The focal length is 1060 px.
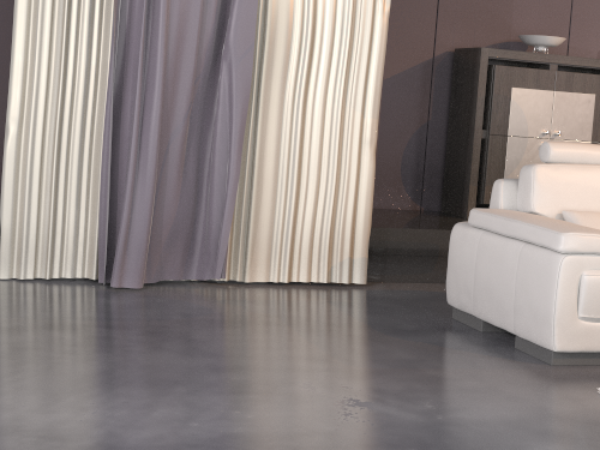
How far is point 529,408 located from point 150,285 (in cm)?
226

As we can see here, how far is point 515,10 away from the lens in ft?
23.1

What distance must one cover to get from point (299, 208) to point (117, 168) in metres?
1.00

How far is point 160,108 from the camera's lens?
498 centimetres

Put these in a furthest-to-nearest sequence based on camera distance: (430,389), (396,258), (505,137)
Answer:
(505,137) > (396,258) > (430,389)

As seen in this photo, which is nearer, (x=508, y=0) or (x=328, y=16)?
(x=328, y=16)

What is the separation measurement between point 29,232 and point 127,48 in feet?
3.25

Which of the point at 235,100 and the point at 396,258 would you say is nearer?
the point at 235,100

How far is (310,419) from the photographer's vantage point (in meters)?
3.25

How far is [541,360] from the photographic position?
4.27m

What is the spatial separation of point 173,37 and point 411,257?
1854 mm

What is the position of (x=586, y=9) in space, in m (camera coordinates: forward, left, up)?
(7.20, -1.96, 1.48)

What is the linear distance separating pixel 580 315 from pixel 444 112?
299cm

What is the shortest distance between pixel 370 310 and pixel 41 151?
68.1 inches

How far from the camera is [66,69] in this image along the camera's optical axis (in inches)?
197

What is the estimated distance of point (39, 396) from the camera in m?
3.25

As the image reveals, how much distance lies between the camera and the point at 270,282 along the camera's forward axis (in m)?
5.57

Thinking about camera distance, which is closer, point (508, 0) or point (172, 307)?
point (172, 307)

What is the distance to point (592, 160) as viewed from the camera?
4.99 m

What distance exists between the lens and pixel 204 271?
5283mm

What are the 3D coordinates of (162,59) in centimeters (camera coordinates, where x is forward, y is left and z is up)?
(496, 65, 78)

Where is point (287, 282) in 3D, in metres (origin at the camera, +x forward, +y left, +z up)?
(5.50, 0.07, -0.29)

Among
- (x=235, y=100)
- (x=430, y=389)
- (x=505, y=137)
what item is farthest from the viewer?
(x=505, y=137)
